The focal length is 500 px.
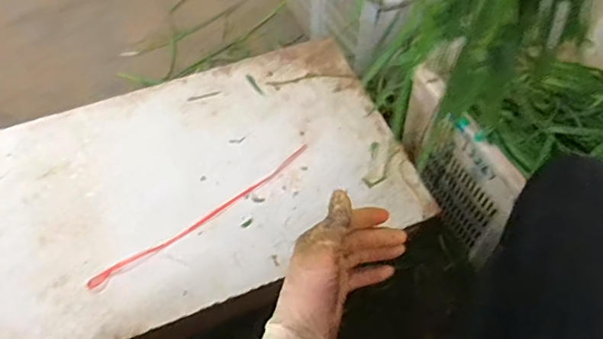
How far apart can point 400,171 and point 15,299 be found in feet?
1.848

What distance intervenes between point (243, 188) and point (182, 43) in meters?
0.714

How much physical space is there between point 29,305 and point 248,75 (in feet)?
1.567

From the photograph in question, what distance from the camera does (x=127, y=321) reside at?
0.637 m

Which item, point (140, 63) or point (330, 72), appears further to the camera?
point (140, 63)

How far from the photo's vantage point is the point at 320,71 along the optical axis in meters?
0.892

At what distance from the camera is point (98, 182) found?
2.455 ft

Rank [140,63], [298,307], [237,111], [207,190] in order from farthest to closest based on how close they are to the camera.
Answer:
[140,63] → [237,111] → [207,190] → [298,307]

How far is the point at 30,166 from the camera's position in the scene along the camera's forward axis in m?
0.754

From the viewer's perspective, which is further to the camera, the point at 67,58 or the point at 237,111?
the point at 67,58

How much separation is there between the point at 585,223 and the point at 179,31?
43.50 inches

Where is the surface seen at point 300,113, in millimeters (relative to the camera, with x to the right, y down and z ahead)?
(-2, -93, 823)

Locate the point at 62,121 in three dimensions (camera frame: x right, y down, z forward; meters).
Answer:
(-0.386, -0.077, 0.806)

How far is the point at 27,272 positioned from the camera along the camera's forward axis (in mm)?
663

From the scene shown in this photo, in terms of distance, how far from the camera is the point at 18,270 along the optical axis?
664 millimetres

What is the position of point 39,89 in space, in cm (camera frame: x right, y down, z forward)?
(-64.6, -19.6, 122.6)

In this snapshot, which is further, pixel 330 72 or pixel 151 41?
pixel 151 41

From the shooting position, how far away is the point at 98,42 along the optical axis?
1.307m

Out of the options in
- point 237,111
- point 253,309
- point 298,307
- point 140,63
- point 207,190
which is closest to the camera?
point 298,307

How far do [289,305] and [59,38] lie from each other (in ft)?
3.920

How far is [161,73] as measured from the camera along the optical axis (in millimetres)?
1280

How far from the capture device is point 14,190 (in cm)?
73.0

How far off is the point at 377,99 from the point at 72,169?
65.2 centimetres
